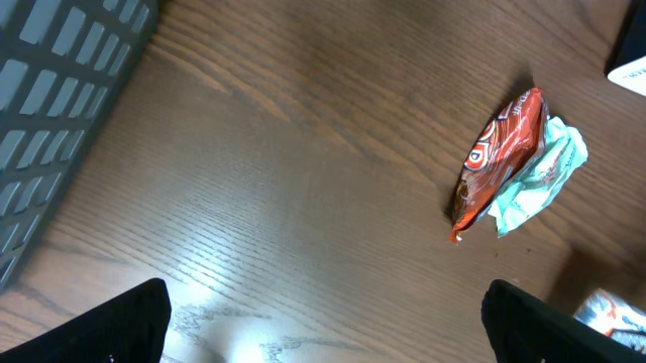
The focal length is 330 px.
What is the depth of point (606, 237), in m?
0.36
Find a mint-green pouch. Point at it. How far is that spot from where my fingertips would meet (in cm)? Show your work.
Where the fingertips would meet: pixel (322, 298), depth ~ 9.5 cm
Mint-green pouch: pixel (528, 193), depth ~ 30.1 cm
Forward = object depth - fingertip depth = 30.1 - 9.5 = 20.6 cm
Right of the fingertips ~ 18.9 cm
Down from the fingertips ~ -2.4 cm
Distance = sqrt(forward**2 + right**2 + down**2) = sqrt(20.6**2 + 18.9**2 + (-2.4)**2) = 28.1 cm
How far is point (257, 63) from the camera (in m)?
0.30
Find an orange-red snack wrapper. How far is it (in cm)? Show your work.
Position in the image: (510, 144)
Edge pixels: (475, 145), (509, 178)
Size in the image = sqrt((509 - 475)**2 + (178 - 145)**2) = 47 px
Real size ~ 4.6 cm
Depth = focal length * real size / size in the image = 330 * 4.6 / 47 = 32.3 cm
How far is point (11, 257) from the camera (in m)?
0.27
